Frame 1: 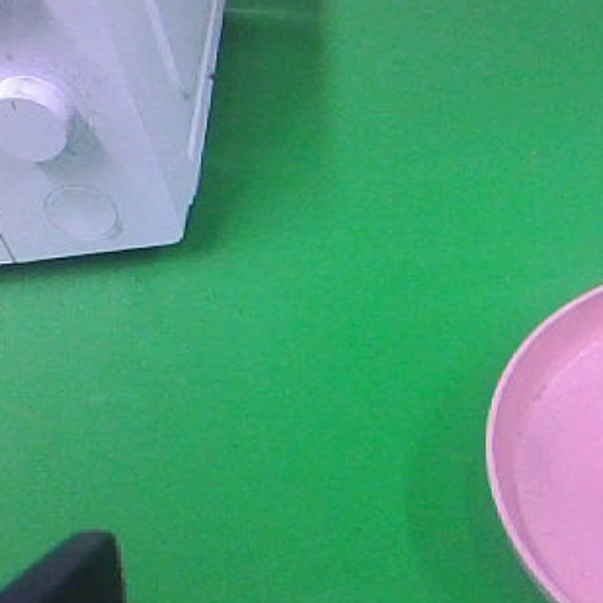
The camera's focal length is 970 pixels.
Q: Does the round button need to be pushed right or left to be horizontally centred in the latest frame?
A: right
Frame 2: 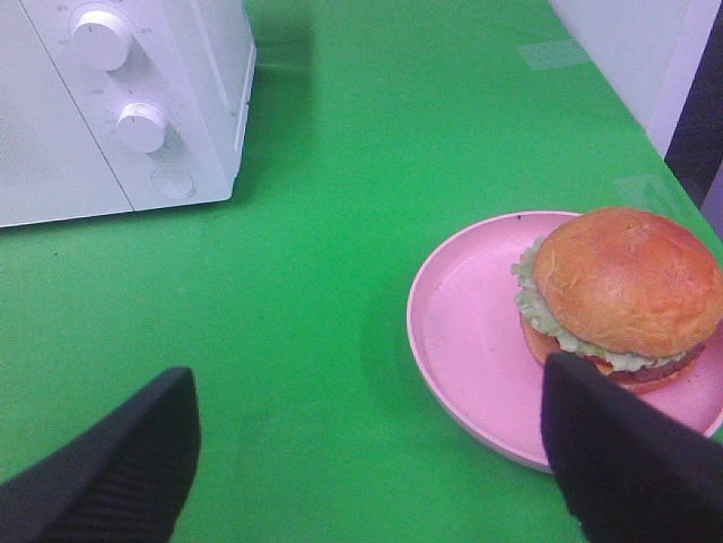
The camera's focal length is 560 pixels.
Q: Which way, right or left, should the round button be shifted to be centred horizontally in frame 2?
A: right
